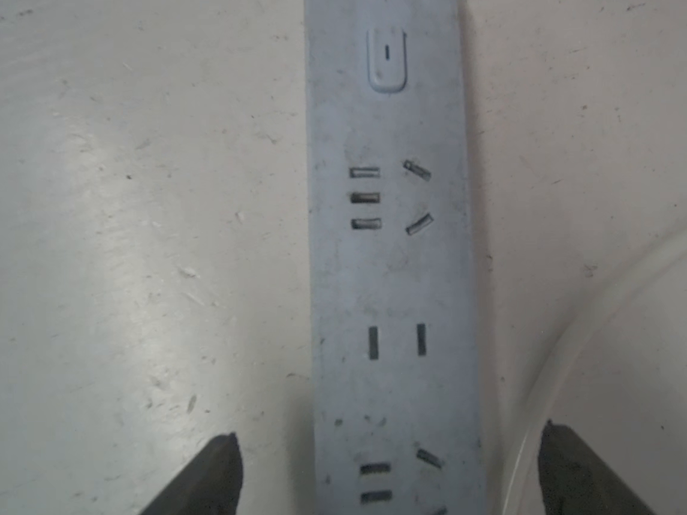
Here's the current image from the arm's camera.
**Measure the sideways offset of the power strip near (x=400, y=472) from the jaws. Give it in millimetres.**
right by 7 mm

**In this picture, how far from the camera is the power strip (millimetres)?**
100 mm

